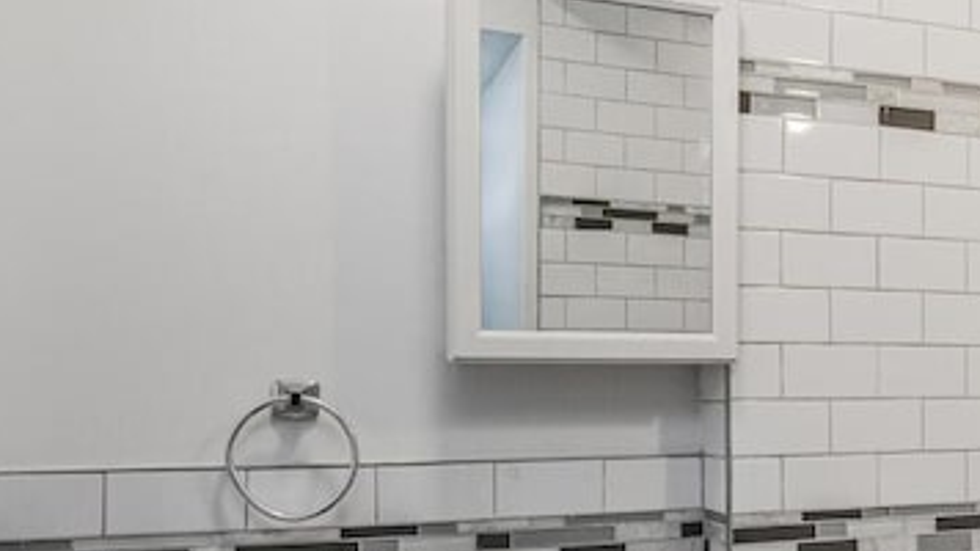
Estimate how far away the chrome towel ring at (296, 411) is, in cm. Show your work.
Edge pixels: (242, 503), (344, 415)
Physical span ≈ 19.2 cm
Apparent span = √((344 - 242)² + (503 - 415)²) = 135 px
Focal length ≈ 900 px
Distance = focal length × physical span / apparent span = 900 × 19.2 / 135 = 128.0 cm
